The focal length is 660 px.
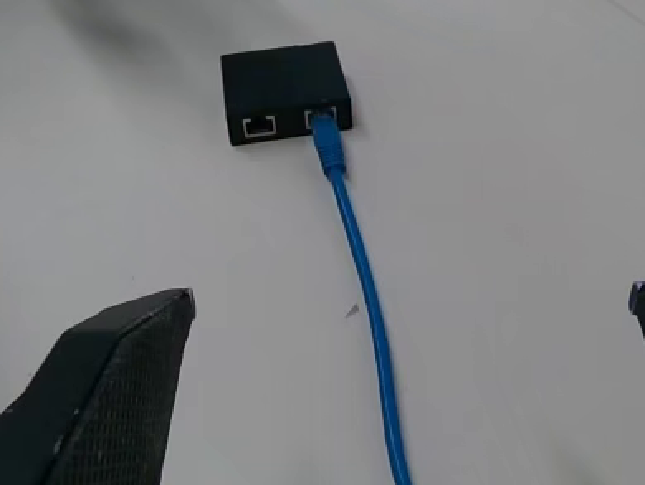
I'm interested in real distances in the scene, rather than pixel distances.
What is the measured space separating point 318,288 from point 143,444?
163mm

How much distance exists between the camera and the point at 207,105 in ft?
1.022

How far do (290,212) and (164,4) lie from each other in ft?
0.557

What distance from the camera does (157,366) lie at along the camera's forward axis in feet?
0.285

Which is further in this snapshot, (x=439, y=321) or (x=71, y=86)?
(x=71, y=86)

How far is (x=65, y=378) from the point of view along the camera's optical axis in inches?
2.77

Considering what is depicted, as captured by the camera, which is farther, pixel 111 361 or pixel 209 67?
pixel 209 67

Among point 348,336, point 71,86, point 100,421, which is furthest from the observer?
point 71,86

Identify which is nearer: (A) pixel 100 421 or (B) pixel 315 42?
(A) pixel 100 421

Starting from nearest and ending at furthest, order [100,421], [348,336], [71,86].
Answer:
1. [100,421]
2. [348,336]
3. [71,86]

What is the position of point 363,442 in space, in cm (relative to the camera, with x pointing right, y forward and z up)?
(1.3, 19.8, -6.1)

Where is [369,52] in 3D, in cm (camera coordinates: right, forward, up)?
(2.5, 33.4, 9.7)

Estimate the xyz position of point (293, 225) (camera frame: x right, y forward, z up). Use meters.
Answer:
(-0.011, 0.263, 0.007)

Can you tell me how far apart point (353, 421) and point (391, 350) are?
2.9 centimetres

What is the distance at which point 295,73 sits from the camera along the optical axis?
0.965 ft

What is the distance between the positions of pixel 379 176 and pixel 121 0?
193 millimetres

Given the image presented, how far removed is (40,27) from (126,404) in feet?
1.094

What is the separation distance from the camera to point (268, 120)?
0.284 m

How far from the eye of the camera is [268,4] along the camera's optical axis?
14.25 inches

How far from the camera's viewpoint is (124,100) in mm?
315

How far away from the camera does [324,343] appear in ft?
0.738

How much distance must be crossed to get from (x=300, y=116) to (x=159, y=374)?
0.210 meters

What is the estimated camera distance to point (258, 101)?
283 millimetres
